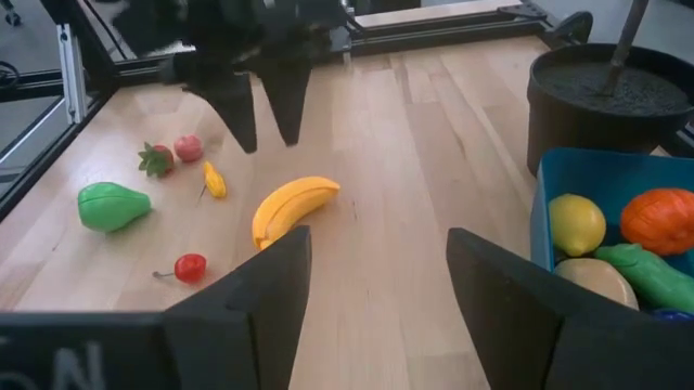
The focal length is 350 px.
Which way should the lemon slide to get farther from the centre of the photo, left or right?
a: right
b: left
a
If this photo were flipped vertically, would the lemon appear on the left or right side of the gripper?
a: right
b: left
a
